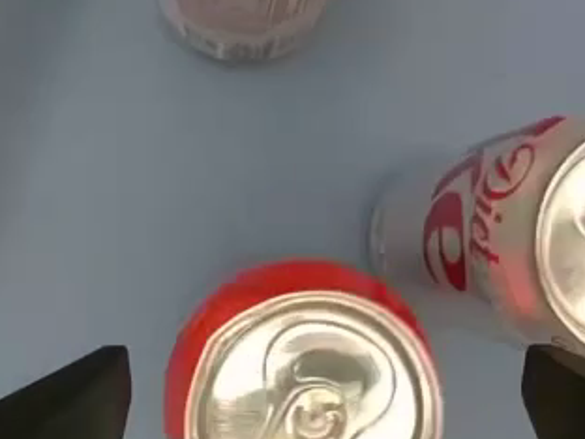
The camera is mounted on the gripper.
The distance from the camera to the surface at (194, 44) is 245 millimeters.
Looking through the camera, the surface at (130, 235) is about 244 millimeters away.
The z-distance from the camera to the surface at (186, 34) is 240 millimeters.
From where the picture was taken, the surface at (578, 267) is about 149 millimeters away.
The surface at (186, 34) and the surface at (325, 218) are 93 millimeters apart.
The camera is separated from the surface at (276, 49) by 244 millimeters.
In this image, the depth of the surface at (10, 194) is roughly 235 millimeters.
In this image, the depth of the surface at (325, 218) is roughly 263 millimeters.
